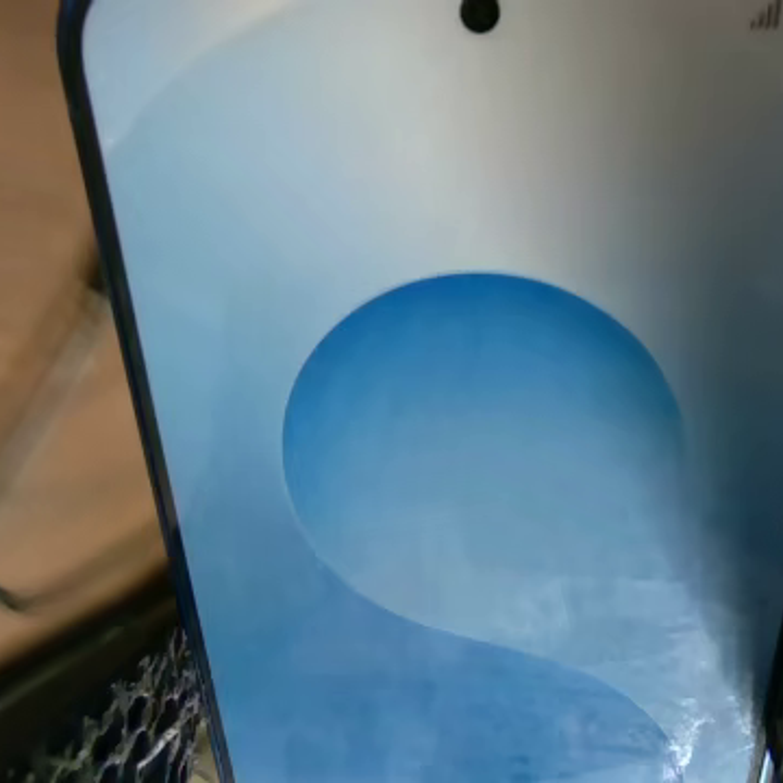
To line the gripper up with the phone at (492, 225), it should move 0.1 centimeters to the right and 5.6 centimeters up.
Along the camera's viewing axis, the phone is 7.0 centimeters out.
